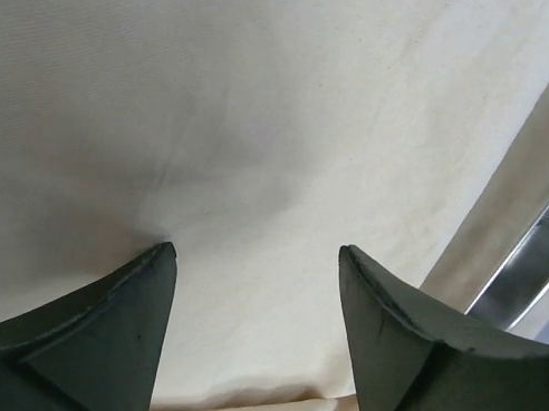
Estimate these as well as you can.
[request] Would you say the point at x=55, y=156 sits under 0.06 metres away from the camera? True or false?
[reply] False.
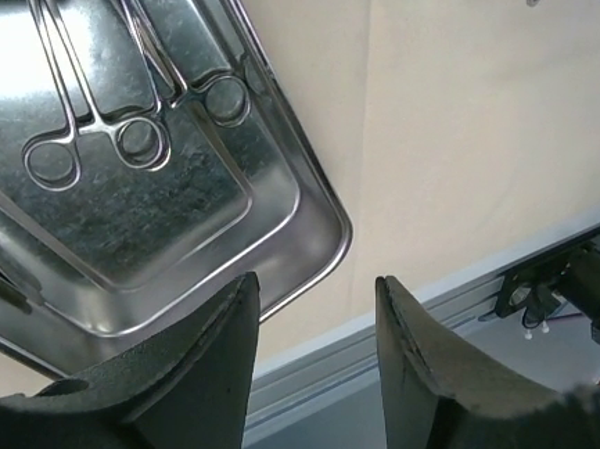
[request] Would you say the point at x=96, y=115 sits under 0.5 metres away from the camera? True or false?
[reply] True.
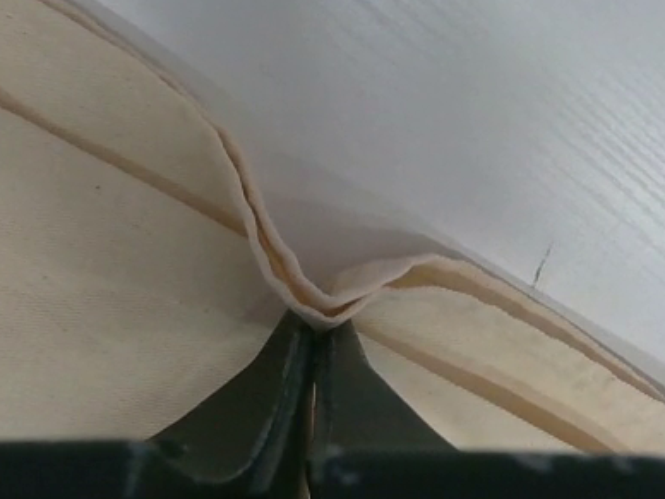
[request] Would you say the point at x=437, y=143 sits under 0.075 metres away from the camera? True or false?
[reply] False.
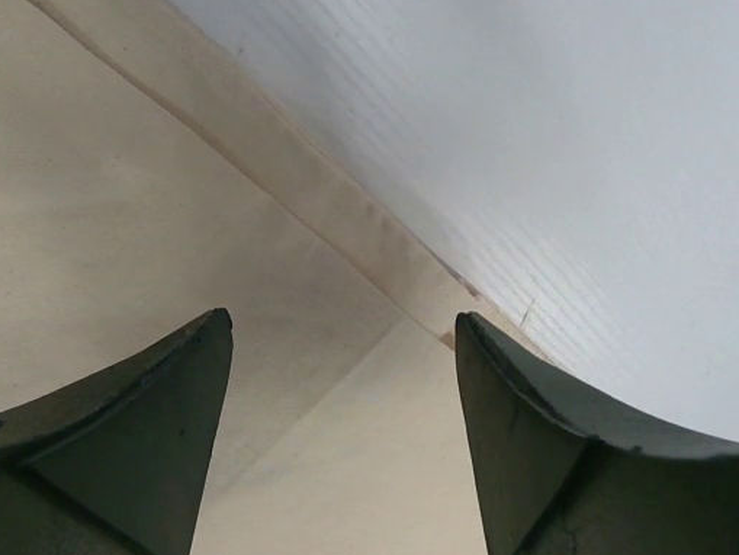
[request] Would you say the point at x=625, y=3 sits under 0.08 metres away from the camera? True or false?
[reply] False.
